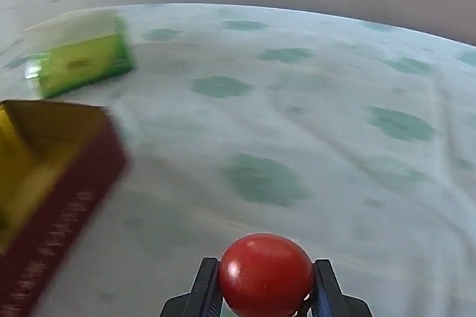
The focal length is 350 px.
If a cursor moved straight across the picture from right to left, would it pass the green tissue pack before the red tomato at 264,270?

No.

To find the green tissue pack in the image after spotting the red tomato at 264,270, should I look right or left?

Left.

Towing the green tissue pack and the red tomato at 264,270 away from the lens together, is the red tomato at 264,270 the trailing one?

Yes.

